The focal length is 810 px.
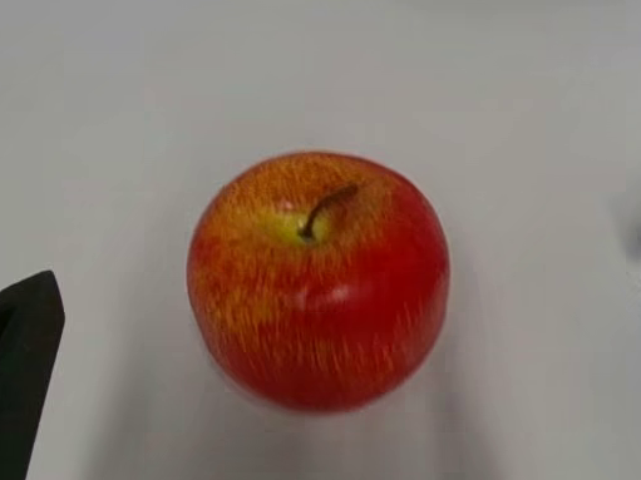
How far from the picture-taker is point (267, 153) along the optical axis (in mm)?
366

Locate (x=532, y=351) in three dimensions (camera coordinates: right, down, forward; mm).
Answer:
(74, 40, 282)

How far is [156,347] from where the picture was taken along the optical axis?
293mm

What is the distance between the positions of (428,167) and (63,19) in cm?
22.8

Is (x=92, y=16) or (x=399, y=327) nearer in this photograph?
(x=399, y=327)

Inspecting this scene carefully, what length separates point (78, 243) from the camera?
1.092 ft

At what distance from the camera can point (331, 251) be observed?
0.750 ft

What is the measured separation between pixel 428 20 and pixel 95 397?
0.868 ft

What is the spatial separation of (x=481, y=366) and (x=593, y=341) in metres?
0.04

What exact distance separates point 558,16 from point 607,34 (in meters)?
0.03

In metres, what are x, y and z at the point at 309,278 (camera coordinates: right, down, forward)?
(-0.003, 0.011, 0.225)

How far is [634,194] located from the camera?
1.097ft

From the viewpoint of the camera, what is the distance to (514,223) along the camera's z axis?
0.33 metres

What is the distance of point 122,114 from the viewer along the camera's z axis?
39.1 cm

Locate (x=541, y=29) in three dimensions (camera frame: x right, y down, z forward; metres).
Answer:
(0.111, -0.105, 0.422)

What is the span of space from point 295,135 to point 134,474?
17.6 centimetres

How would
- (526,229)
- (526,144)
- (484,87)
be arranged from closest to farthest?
1. (526,229)
2. (526,144)
3. (484,87)

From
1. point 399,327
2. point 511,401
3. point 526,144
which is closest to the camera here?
point 399,327

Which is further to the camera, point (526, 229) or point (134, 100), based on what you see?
point (134, 100)

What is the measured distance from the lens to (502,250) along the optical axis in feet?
1.04

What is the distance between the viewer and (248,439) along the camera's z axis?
263mm

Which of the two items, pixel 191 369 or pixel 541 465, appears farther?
pixel 191 369

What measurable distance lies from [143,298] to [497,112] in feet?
0.59
